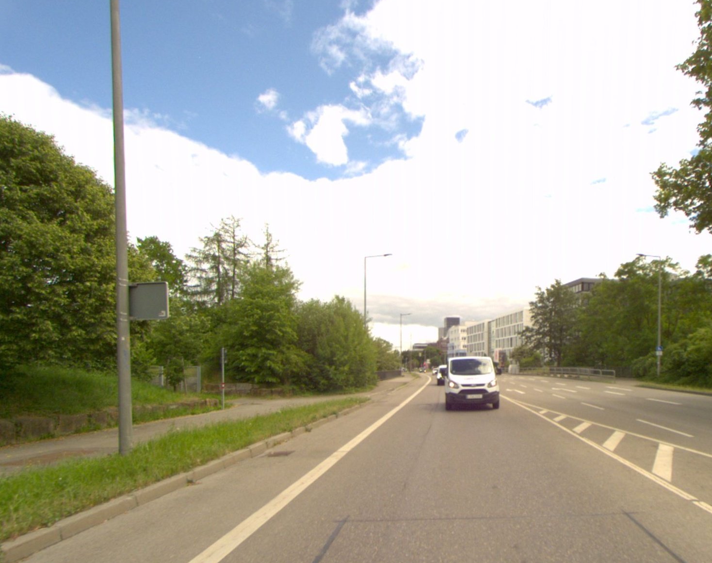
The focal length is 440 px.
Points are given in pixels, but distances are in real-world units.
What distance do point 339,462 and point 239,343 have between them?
23.2 meters

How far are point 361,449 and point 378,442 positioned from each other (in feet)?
2.79

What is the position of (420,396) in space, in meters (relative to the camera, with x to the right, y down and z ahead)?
(3.68, 6.48, 24.38)

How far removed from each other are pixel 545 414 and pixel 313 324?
22352 mm

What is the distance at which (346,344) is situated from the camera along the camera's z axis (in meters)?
31.4

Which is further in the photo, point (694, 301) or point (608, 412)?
point (694, 301)

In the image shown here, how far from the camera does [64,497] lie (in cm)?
564

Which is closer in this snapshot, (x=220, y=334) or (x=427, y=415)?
(x=427, y=415)

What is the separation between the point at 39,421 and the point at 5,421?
2.68 ft

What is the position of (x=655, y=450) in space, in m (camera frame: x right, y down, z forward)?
(5.65, 3.09, 7.01)

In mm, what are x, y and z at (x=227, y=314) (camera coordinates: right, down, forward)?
(-9430, 2809, 37073)

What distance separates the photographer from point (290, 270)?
37009mm

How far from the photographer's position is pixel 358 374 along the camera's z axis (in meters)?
32.3

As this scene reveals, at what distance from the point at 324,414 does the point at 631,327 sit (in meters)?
34.2

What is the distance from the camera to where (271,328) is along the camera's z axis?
29.5 meters

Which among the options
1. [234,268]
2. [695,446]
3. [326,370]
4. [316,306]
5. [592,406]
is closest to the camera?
[695,446]

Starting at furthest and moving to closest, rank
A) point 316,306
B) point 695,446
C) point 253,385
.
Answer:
point 316,306, point 253,385, point 695,446

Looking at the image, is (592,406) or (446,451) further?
(592,406)

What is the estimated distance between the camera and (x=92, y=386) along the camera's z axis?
1839cm

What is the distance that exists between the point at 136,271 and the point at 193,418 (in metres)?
6.52

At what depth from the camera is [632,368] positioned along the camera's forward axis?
33327 millimetres

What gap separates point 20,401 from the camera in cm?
1544

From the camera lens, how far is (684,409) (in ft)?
42.9
